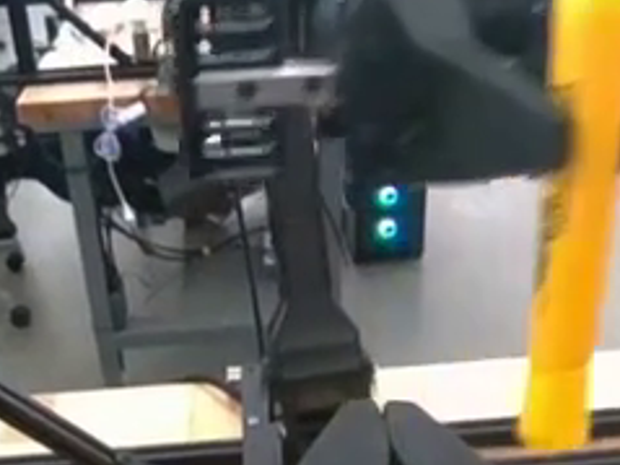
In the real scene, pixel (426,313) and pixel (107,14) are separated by 3.9 feet, point to point.
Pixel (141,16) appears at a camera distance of 7.0 feet.
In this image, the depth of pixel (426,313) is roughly 8.0 feet.
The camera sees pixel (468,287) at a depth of 8.5 feet.
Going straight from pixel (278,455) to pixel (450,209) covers 8.2 feet.
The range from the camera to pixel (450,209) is 10.2 feet.
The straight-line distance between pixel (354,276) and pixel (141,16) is 3.3 feet.
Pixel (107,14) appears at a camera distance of 7.2 feet.
